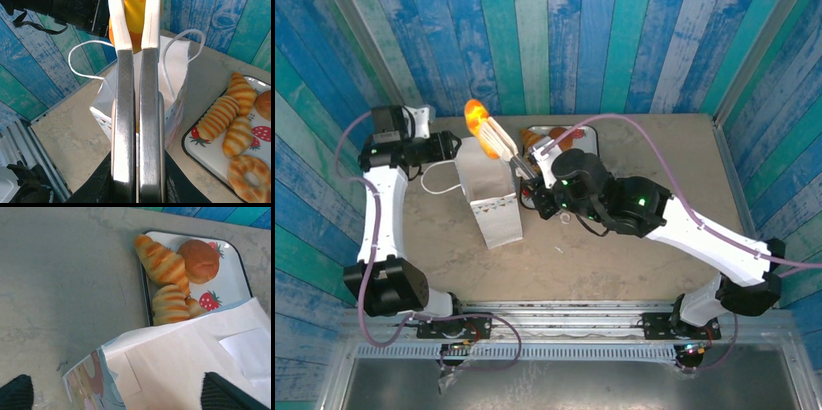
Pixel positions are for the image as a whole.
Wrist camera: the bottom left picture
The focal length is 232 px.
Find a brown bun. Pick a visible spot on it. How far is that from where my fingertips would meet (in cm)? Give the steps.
Where the fingertips would meet: at (117, 385), depth ~ 9.5 cm
Brown bun: at (198, 261), depth ~ 45.7 cm
Forward = object depth - fingertip depth = 45.7 - 9.5 = 36.2 cm
Right of the fingertips ~ 16.4 cm
Down from the fingertips ~ -12.0 cm
Distance = sqrt(forward**2 + right**2 + down**2) = sqrt(36.2**2 + 16.4**2 + (-12.0)**2) = 41.5 cm
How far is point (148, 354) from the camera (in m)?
0.32
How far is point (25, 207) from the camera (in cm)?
43.4
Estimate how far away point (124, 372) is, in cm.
38.0
